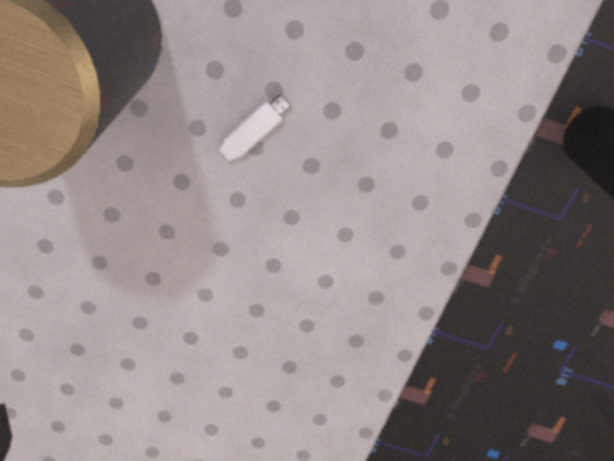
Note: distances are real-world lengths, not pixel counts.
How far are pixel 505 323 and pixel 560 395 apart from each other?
18.7 centimetres

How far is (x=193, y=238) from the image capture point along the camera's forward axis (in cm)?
37.5

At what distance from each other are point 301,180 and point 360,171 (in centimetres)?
3.0

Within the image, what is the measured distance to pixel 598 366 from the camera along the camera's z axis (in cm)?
122.8

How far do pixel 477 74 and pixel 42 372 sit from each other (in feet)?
0.96

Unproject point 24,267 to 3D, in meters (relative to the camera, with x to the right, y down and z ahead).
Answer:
(-0.154, 0.020, 0.381)

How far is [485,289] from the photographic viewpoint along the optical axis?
3.821 feet

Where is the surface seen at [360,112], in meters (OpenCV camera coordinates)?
(0.026, -0.057, 0.348)

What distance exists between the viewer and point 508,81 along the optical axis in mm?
343

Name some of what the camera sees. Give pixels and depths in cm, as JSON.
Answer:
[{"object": "can", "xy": [23, 66], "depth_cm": 21.6}, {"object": "plug", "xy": [255, 127], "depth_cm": 34.4}]

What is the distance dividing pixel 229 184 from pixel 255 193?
0.01 meters

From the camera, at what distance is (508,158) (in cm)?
35.9

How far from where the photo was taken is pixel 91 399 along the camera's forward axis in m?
0.42

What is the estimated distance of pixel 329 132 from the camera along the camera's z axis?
13.86 inches

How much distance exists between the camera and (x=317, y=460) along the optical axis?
1.434 ft
